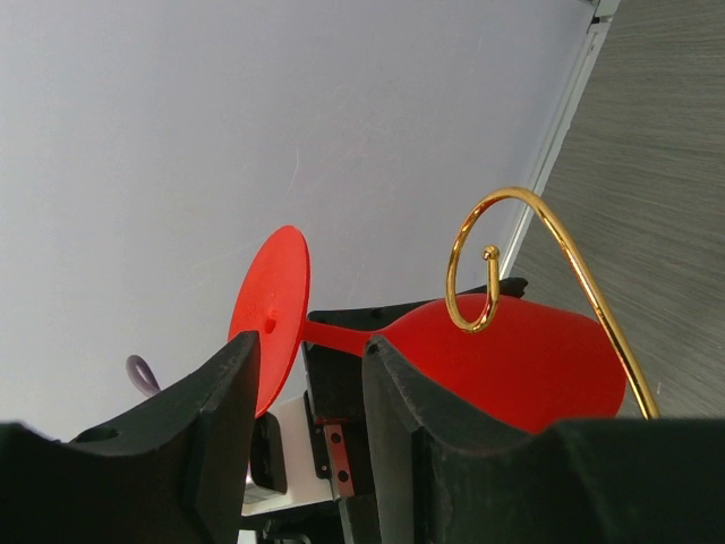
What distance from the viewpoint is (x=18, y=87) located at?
1.596 feet

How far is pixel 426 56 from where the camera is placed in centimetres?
61.6

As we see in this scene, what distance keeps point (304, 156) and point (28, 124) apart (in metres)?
0.311

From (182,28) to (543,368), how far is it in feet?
1.679

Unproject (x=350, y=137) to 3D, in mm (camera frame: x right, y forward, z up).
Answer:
(-16, 624, 170)

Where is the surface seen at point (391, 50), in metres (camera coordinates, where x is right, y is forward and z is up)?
(0.034, 0.600, 0.268)

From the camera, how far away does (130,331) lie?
0.626m

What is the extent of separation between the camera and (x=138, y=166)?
0.554 metres

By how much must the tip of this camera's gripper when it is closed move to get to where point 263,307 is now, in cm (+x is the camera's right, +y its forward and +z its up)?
(-2.3, 4.3, 0.6)

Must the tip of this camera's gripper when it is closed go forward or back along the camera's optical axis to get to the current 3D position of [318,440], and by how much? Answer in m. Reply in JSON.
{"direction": "forward", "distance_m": 0.115}

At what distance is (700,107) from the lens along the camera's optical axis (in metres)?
0.474

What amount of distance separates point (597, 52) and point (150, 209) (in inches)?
22.34

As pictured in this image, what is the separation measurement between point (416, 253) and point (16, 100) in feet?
1.720

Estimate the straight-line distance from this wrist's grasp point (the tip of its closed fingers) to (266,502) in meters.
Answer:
0.150

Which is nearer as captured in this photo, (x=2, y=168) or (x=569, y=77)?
(x=2, y=168)

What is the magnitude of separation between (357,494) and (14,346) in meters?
0.560

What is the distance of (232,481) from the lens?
9.6cm

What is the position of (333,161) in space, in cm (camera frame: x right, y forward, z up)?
(-3.8, 62.9, 14.1)

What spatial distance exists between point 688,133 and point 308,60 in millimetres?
394

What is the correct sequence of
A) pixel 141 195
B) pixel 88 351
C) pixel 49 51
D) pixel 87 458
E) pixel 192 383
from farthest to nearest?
pixel 88 351
pixel 141 195
pixel 49 51
pixel 192 383
pixel 87 458

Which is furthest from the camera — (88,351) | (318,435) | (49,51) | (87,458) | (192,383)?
(88,351)

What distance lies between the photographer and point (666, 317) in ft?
1.538

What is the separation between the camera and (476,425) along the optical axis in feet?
0.255

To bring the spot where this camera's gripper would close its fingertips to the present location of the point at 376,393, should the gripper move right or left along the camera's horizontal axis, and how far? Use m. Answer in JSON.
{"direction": "right", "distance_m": 0.020}

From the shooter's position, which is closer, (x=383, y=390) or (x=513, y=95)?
(x=383, y=390)

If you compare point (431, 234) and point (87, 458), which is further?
point (431, 234)

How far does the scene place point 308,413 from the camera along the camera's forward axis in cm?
27.2
